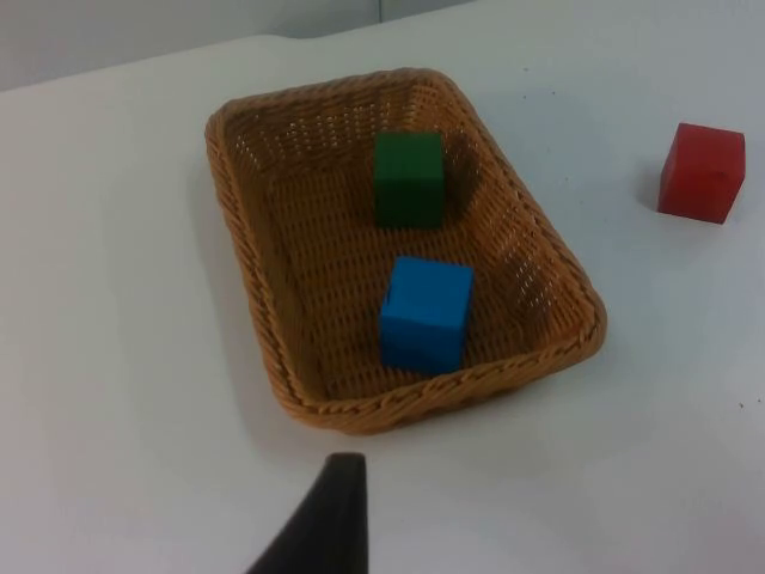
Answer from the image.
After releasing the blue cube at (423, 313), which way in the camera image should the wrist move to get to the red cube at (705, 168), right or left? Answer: Right
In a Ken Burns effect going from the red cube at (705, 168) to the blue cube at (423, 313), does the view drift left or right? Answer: Left
